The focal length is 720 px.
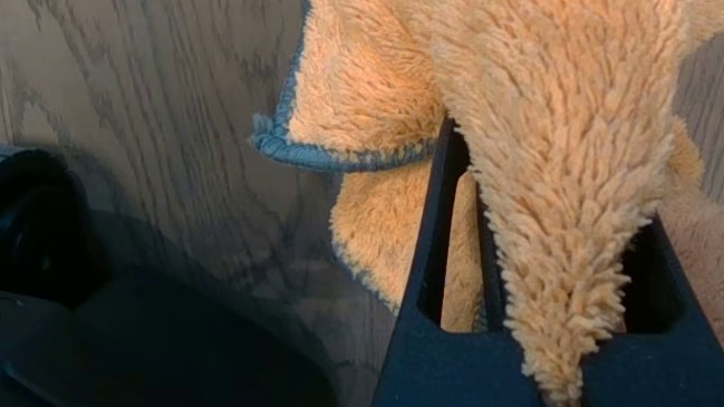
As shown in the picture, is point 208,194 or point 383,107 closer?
point 383,107

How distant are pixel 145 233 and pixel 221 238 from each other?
2.33 inches

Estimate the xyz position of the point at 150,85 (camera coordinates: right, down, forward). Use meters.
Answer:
(-0.137, -0.079, 0.488)

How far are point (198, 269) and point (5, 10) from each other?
0.717 feet

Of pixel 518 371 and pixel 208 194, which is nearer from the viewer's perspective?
pixel 518 371

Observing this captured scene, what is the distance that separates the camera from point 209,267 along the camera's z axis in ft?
1.84

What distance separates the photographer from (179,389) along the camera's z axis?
43.6cm

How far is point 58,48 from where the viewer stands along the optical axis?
1.607ft

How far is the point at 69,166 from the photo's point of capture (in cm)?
53.9

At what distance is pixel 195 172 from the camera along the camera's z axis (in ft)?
1.70

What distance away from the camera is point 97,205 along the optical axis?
554 millimetres

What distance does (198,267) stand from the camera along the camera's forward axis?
0.56 metres

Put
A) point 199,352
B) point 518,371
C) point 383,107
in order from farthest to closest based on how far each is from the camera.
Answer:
point 199,352 > point 383,107 > point 518,371

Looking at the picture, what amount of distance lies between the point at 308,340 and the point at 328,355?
0.75 inches

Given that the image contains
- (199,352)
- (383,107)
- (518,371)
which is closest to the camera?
(518,371)

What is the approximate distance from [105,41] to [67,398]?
22.4 centimetres

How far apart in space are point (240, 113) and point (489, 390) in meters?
0.42

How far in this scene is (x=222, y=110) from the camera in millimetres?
486

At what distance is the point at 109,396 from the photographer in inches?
15.61

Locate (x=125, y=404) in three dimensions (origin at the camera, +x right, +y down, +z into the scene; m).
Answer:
(-0.119, 0.103, 0.400)

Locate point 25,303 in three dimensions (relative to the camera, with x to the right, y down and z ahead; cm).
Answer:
(-17.0, 5.0, 40.0)
